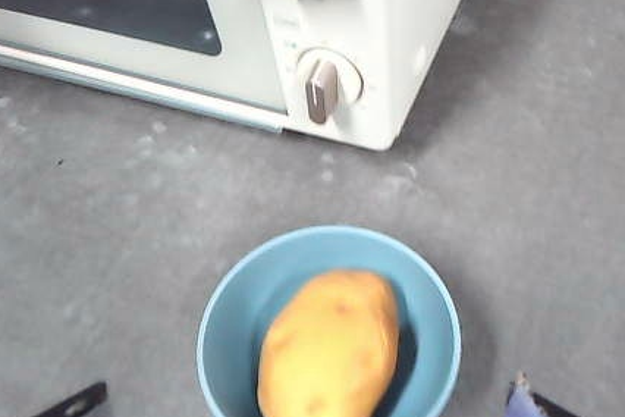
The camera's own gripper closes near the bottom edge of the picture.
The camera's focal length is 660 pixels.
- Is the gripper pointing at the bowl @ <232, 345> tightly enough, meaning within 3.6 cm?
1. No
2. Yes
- 1
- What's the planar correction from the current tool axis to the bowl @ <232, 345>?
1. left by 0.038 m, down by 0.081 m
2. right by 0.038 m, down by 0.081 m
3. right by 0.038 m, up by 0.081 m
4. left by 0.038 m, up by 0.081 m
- 1
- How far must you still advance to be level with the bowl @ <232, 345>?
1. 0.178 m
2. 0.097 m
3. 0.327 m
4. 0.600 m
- 1
